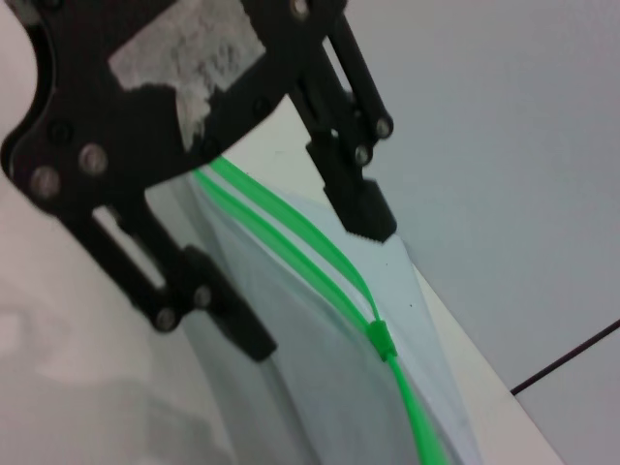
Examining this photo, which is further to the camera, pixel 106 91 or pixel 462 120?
pixel 462 120

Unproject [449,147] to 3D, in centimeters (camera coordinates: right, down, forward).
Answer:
(9.6, -6.3, 42.8)

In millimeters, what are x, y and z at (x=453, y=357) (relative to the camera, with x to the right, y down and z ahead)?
(96, 87, 413)

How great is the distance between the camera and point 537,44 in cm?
37.5

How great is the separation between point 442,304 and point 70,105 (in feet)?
1.224

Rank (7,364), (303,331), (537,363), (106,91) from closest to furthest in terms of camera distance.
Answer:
(106,91), (7,364), (303,331), (537,363)

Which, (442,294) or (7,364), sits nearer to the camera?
(7,364)

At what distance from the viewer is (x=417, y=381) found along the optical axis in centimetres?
37.5

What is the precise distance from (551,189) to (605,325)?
3.56 inches

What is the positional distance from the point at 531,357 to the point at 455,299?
6.7 centimetres

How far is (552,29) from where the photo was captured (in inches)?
14.44

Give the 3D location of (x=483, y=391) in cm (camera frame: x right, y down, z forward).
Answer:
(11.5, 10.9, 40.6)

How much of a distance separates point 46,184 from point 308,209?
31.5cm

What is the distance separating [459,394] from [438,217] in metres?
0.131

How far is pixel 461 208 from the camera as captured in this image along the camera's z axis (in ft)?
1.404

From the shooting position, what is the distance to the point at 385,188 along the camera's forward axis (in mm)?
476

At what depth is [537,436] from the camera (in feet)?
1.334

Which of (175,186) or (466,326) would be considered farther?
(466,326)

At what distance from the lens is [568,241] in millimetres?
375

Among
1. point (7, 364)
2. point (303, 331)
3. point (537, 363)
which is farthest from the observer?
point (537, 363)

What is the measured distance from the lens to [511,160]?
39.5 centimetres

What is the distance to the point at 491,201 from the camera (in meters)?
0.409

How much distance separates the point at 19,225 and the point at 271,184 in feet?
0.595
